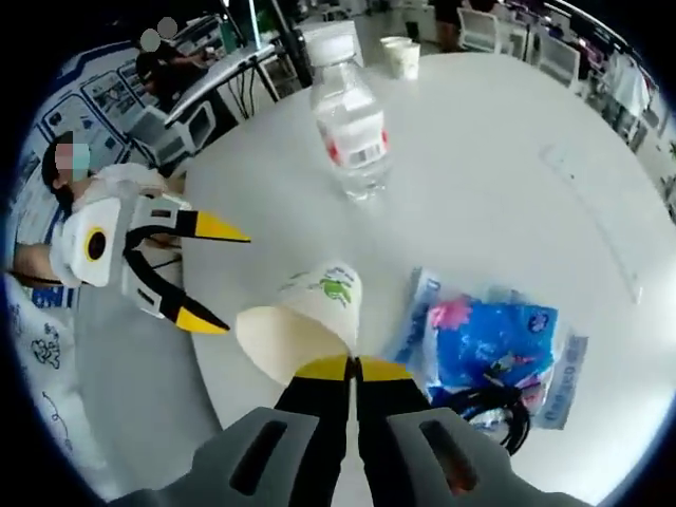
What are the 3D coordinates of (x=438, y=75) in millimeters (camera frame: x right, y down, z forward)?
(201, -416, 353)

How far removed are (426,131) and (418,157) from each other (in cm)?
6.4

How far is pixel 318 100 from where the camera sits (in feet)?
0.460

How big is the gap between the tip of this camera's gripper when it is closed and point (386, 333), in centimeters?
6.8

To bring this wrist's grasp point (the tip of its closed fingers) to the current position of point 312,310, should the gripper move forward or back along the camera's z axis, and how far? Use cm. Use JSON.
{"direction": "back", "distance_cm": 2.0}

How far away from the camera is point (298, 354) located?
0.121 metres

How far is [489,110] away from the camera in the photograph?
28.1 cm

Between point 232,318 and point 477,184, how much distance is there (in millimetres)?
330

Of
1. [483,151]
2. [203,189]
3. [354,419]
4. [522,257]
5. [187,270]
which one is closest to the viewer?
[354,419]

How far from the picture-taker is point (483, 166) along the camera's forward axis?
237 mm

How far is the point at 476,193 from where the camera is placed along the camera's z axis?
8.83 inches

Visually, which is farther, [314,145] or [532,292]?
[314,145]

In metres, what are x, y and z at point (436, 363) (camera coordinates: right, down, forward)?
(0.057, 0.071, 0.130)

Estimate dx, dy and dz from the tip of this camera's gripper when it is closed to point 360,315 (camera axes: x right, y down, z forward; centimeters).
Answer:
(-0.2, -0.2, 7.5)

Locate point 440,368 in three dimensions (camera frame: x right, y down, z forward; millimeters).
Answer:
(67, 82, 142)

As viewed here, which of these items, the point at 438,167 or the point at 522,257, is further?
the point at 438,167

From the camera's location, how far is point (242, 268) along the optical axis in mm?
248

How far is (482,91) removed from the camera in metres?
0.310

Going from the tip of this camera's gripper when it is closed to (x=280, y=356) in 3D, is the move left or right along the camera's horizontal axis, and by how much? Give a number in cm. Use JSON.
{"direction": "left", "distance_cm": 5.5}

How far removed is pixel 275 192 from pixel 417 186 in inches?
7.29

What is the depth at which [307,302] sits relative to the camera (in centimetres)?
11.1

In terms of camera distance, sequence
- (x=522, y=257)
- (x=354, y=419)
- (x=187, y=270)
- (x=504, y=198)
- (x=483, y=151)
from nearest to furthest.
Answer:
(x=354, y=419), (x=522, y=257), (x=504, y=198), (x=483, y=151), (x=187, y=270)

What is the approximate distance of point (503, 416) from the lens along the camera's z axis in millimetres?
124

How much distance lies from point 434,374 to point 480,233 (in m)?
0.153

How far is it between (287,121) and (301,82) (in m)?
0.266

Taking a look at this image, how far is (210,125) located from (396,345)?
6.128 feet
